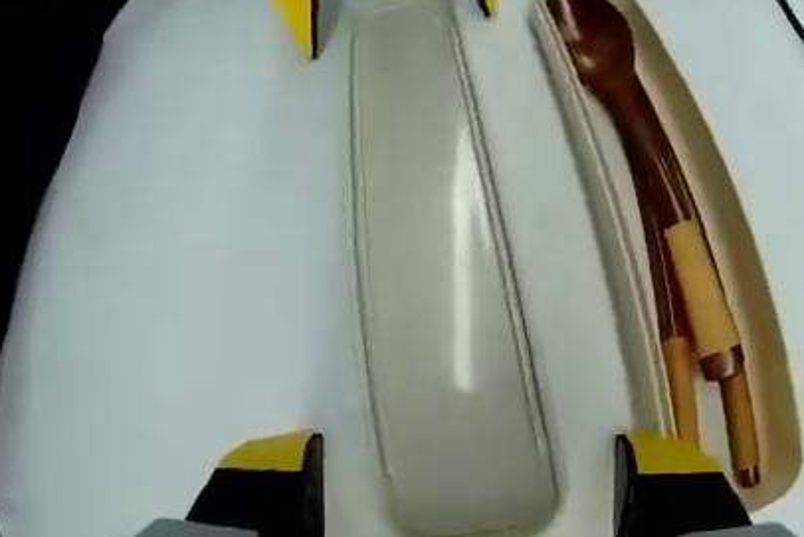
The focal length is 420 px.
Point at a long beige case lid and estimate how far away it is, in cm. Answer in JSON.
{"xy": [452, 395], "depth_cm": 12.6}
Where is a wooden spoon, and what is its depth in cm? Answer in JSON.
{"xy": [593, 28], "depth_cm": 16.2}
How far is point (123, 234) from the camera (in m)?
0.151
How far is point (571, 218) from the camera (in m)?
0.148
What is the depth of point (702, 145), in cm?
13.9
